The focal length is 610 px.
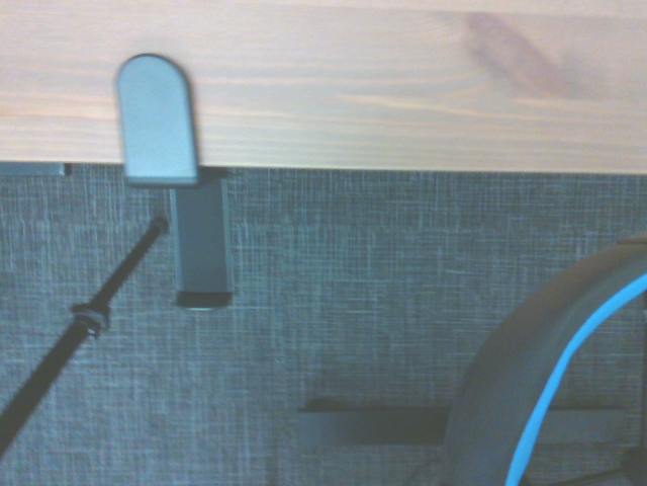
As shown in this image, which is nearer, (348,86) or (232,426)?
(348,86)

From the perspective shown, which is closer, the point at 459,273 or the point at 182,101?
the point at 182,101

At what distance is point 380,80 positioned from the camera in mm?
337

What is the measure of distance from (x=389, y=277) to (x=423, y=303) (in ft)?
0.24

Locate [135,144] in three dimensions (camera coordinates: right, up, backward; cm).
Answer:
(-10.3, 5.5, -33.8)

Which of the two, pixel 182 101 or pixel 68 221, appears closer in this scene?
pixel 182 101

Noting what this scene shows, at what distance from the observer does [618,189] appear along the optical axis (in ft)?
3.34

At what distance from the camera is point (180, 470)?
105.0cm

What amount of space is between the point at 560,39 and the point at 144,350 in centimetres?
85.5

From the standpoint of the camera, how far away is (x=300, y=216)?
1.00 meters

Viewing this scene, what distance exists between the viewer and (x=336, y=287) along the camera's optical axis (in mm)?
1024

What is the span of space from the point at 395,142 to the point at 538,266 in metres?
0.77

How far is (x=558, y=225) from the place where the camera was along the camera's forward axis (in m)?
1.02

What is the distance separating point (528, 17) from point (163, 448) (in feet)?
3.04

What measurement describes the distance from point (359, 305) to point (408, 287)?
8.9 cm

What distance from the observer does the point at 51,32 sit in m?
0.33

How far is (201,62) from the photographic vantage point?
0.33m

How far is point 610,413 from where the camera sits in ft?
3.53

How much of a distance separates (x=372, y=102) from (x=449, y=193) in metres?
0.69

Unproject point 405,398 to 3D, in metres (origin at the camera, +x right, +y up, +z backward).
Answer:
(0.142, -0.264, -1.054)

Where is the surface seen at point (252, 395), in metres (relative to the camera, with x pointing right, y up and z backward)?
(-0.120, -0.255, -1.038)
